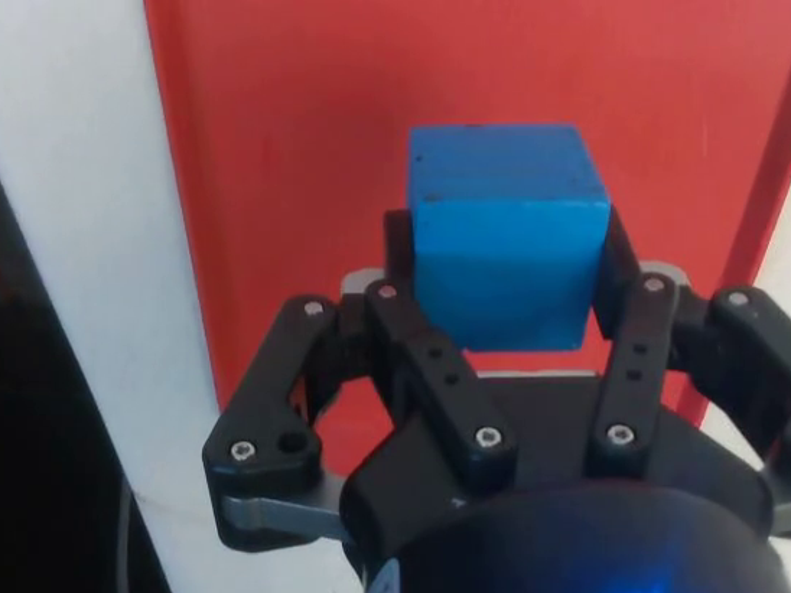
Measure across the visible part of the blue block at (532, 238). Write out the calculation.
True size ≈ 4.2 cm
Edge pixels: (413, 238), (605, 238)
Size in the image = 605 − 413 = 192 px
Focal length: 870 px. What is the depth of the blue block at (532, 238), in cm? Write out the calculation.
Distance = focal length × true size / size in the image = 870 × 4.2 / 192 = 19.0 cm
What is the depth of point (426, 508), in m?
0.13
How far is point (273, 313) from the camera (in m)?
0.45
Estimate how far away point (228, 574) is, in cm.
63.2
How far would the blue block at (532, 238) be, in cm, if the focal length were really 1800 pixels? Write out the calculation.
Distance = focal length × true size / size in the image = 1800 × 4.2 / 192 = 39.4 cm
